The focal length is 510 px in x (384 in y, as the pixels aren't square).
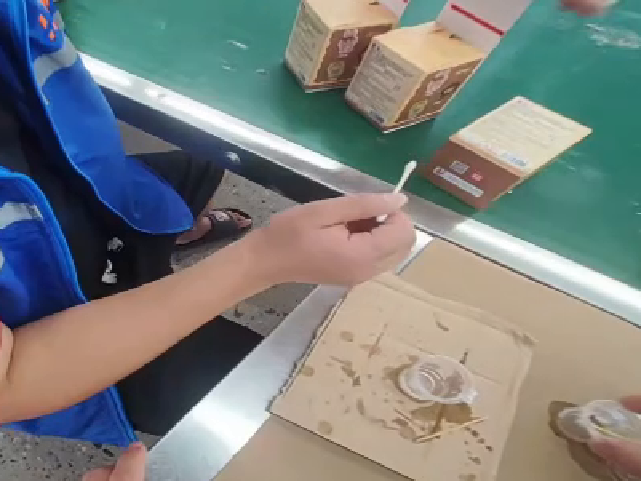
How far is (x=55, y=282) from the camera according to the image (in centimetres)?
32.8

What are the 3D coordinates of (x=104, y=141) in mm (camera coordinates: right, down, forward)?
(-189, -117, 421)

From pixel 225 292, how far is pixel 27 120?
204 mm

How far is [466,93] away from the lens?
2.076 ft

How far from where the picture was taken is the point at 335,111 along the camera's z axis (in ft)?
1.884

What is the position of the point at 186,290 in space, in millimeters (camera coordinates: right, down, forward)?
(-88, 45, 333)

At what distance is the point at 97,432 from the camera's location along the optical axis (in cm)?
49.7

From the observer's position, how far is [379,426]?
386 millimetres

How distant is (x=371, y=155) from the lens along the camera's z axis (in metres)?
0.547

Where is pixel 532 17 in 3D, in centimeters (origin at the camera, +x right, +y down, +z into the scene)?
(25.7, -38.0, 75.1)

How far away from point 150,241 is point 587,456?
0.440 metres

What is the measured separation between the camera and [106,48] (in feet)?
1.844

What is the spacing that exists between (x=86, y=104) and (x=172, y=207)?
0.303 meters

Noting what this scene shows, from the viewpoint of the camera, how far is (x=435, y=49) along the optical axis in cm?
50.8

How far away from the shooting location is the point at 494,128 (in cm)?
50.4
